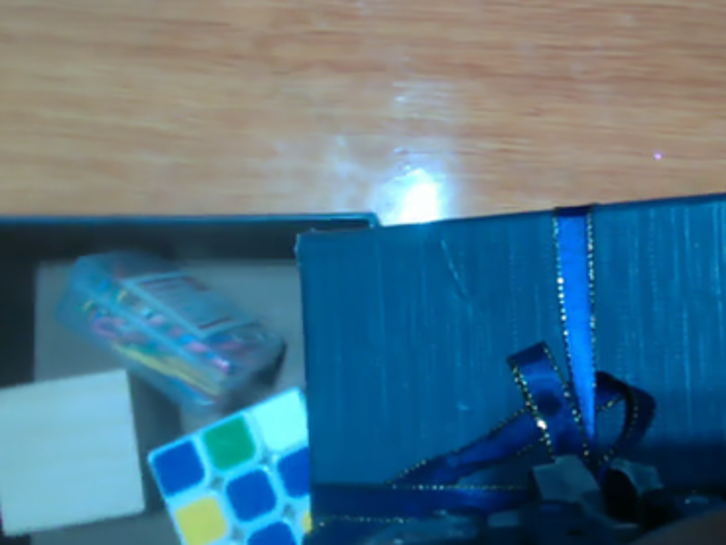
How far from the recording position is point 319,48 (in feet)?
1.218

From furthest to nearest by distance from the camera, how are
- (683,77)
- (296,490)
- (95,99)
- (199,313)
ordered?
(95,99)
(683,77)
(199,313)
(296,490)

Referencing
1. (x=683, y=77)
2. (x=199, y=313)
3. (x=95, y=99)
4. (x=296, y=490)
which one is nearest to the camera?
(x=296, y=490)

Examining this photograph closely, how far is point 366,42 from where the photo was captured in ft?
1.213

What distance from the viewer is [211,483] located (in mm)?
302

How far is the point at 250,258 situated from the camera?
14.32 inches

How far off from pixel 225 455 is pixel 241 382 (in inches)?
1.20

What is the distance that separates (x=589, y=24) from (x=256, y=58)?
137 mm

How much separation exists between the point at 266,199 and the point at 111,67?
0.278 ft

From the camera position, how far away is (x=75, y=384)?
0.316 meters

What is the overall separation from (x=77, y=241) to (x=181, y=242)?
0.036 metres

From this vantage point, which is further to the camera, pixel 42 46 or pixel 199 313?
pixel 42 46

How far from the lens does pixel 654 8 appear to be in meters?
0.359

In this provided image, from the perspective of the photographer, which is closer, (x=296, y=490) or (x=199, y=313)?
(x=296, y=490)

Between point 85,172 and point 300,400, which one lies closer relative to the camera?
point 300,400

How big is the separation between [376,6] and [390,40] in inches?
0.60

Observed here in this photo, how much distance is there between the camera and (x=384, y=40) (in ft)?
1.210

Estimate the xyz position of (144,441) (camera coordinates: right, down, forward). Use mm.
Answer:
(-76, 59, 319)

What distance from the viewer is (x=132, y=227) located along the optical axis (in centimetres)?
30.8

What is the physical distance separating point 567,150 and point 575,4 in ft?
0.199

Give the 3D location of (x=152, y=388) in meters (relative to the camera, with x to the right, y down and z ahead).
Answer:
(-0.076, 0.042, 0.329)

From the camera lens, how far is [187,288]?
340 mm

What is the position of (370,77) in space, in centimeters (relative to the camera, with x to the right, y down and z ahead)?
(0.3, -8.0, 36.8)
